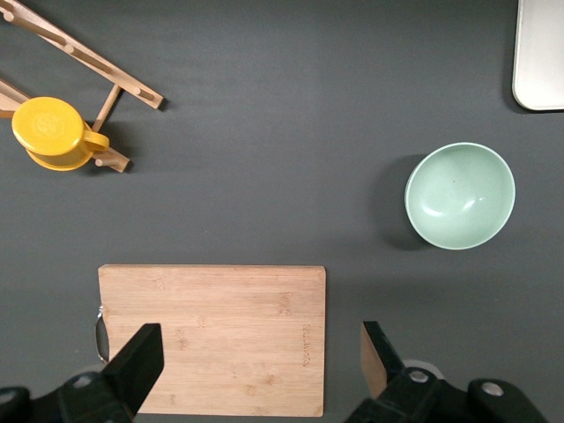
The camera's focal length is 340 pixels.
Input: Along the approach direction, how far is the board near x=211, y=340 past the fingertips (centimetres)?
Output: around 33.0 cm
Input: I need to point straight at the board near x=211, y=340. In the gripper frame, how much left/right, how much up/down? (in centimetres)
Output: left by 9.9 cm, down by 15.4 cm
